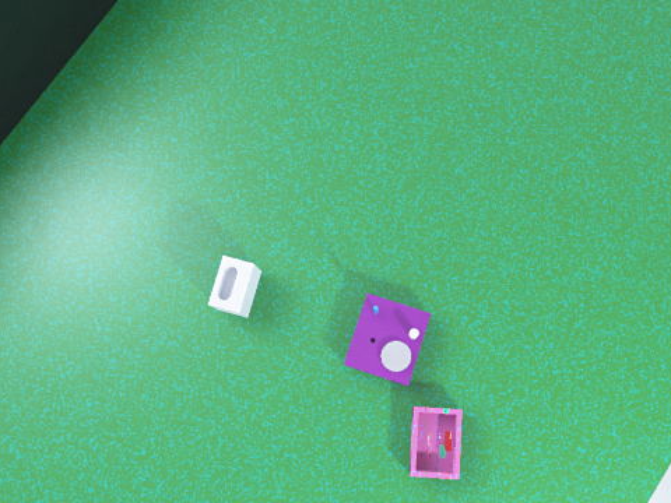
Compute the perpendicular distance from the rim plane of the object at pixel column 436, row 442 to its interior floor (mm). 25
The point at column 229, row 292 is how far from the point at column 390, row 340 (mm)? 223
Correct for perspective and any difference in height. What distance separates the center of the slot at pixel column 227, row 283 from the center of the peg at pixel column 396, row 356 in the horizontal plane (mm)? 240
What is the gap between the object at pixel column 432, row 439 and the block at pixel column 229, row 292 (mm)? 257
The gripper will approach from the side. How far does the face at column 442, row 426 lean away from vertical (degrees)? 90
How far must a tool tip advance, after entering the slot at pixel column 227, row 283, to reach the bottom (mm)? 18
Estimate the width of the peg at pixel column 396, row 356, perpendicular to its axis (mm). 40
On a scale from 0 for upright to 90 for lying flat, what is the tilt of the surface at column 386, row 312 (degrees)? 90
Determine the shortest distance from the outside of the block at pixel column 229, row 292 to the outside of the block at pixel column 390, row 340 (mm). 148
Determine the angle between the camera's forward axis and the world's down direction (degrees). 11
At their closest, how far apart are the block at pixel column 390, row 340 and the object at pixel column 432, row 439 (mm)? 28
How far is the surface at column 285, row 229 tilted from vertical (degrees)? 90
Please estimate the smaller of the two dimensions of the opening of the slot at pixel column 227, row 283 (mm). 18
